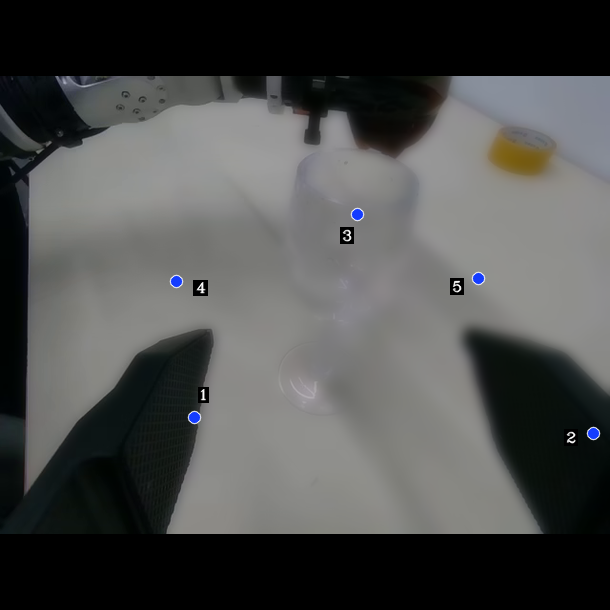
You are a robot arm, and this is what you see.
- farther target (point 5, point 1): point 5
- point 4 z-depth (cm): 35.8
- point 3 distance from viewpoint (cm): 17.1
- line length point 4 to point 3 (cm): 23.7
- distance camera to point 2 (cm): 6.0
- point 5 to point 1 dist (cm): 37.7
